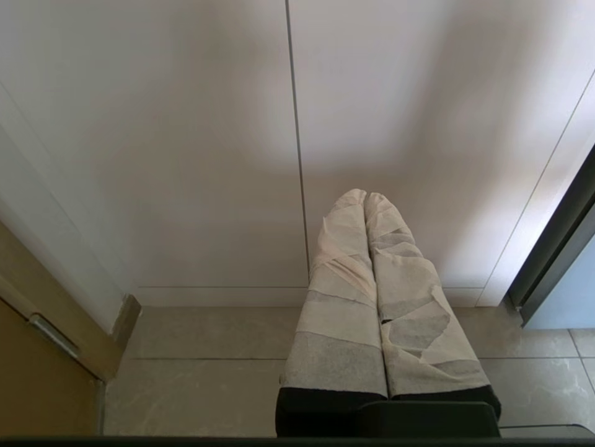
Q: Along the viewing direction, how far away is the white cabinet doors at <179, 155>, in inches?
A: 30.0 in
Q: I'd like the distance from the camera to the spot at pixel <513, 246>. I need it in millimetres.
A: 943 mm
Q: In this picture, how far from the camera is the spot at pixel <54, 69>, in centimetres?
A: 63.9 cm
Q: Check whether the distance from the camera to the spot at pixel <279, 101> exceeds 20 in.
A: yes
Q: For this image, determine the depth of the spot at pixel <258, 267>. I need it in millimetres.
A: 1030 mm
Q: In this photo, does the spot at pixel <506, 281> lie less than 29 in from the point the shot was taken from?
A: no
